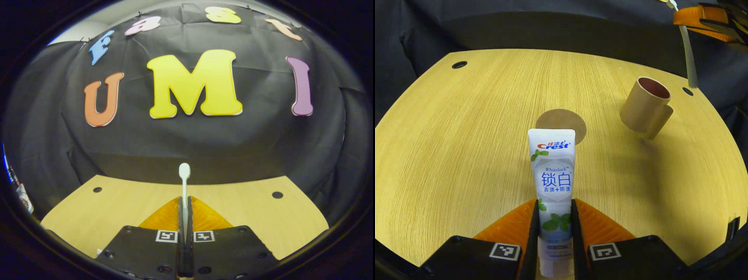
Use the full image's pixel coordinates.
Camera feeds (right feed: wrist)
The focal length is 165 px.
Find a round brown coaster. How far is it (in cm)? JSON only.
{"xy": [561, 123], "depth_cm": 29.2}
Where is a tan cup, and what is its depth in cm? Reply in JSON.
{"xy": [646, 105], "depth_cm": 25.8}
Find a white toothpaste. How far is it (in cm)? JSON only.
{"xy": [552, 174], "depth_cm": 12.8}
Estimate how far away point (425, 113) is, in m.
0.274
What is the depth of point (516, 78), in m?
0.379
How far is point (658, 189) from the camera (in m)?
0.224
